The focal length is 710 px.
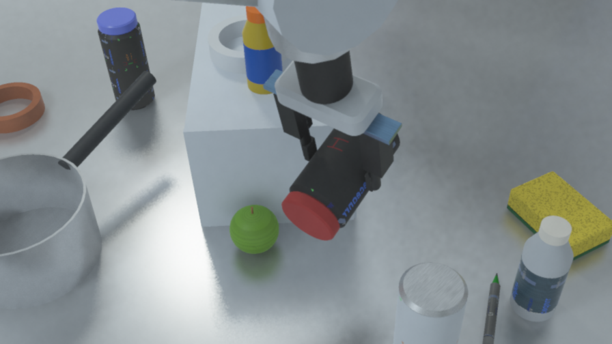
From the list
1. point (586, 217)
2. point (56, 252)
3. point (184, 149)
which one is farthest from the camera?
point (184, 149)

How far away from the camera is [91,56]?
3.975 feet

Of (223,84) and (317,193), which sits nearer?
(317,193)

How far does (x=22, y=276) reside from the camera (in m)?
0.787

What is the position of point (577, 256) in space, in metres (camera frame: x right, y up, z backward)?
(0.326, -0.102, -0.851)

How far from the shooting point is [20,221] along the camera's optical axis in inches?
36.30

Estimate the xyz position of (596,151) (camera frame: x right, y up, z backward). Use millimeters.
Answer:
(408, 28, -995)

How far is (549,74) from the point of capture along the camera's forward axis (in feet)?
3.719

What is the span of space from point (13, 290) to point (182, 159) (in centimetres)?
30.1

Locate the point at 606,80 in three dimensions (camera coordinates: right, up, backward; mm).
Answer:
(474, 144, -1117)

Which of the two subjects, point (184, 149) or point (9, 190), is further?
point (184, 149)

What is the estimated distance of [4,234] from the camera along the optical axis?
2.972ft

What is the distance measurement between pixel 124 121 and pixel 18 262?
355 millimetres

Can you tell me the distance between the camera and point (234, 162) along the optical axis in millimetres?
839

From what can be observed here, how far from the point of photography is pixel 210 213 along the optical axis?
2.936ft

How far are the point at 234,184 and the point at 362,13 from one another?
419mm

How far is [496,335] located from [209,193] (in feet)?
1.227

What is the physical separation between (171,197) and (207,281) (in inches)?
6.18

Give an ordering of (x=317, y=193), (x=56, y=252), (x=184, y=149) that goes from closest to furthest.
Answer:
1. (x=317, y=193)
2. (x=56, y=252)
3. (x=184, y=149)

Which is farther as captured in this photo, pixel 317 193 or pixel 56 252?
pixel 56 252

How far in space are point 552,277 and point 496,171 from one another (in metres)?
0.259

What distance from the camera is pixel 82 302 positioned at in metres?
0.828

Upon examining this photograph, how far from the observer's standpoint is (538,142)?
1.012 m
